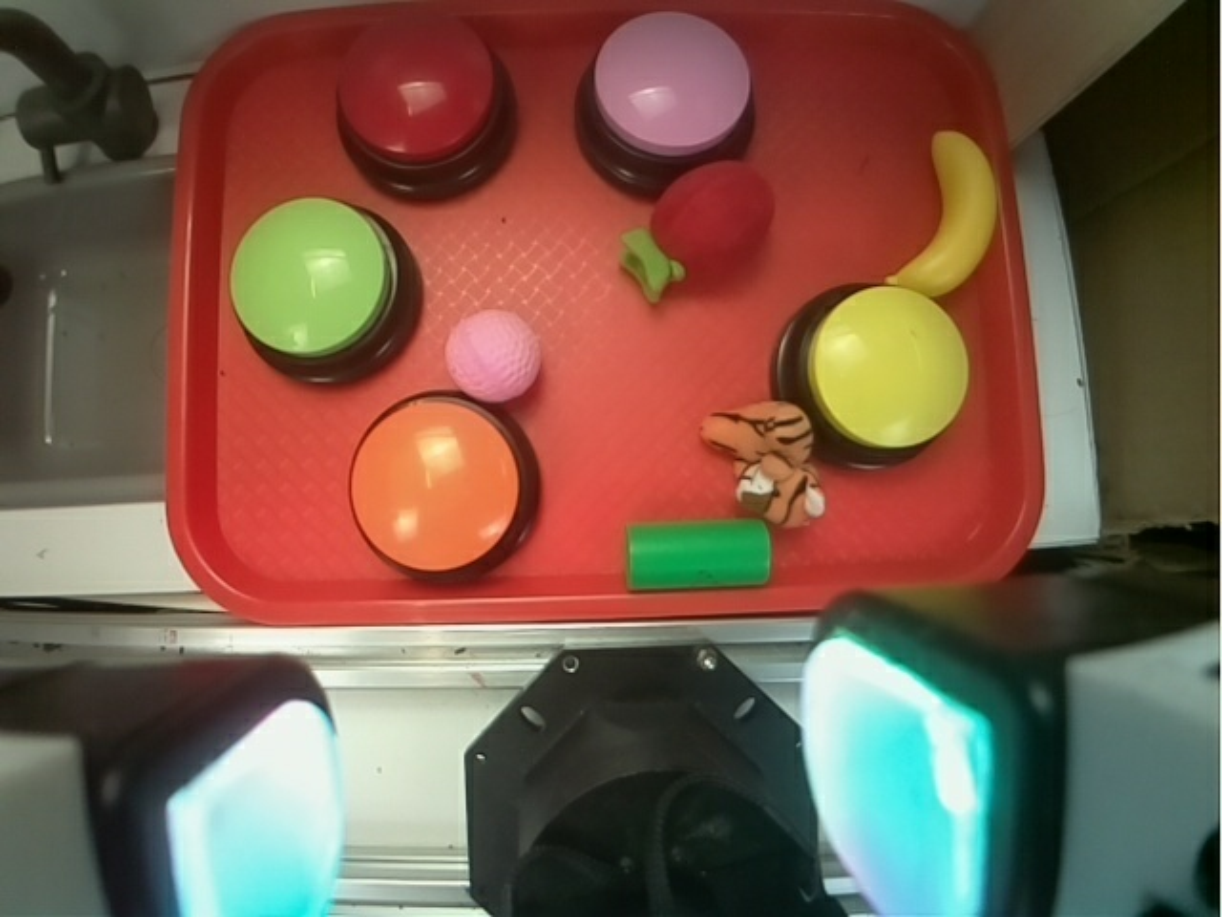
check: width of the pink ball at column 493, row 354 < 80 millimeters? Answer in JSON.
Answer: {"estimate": true}
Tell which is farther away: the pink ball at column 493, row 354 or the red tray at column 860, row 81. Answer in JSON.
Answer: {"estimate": "red tray"}
